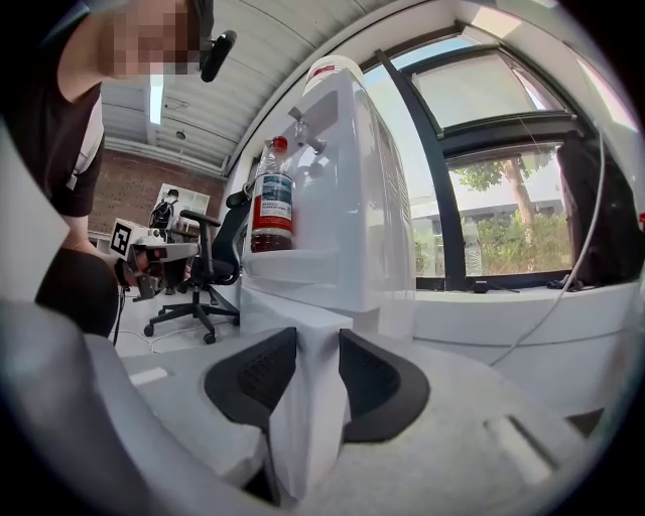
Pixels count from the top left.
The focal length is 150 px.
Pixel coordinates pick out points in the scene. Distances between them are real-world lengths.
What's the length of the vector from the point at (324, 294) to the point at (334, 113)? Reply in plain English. Straight-line distance, the point at (324, 294) to the point at (334, 113): 0.31 meters.
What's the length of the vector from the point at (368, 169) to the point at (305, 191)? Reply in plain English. Straight-line distance, the point at (368, 169) to the point at (305, 191): 0.12 meters.
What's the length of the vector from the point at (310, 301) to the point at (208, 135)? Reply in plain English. Straight-line distance, the point at (310, 301) to the point at (208, 135): 3.60 meters.
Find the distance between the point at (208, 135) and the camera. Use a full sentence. The point at (208, 135) has a depth from the camera of 2.03 meters.
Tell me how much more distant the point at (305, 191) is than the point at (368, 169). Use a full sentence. The camera's distance to the point at (305, 191) is greater than its distance to the point at (368, 169) by 0.09 meters.
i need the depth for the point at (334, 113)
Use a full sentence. From where the picture was taken, the point at (334, 113) is about 0.22 meters away.
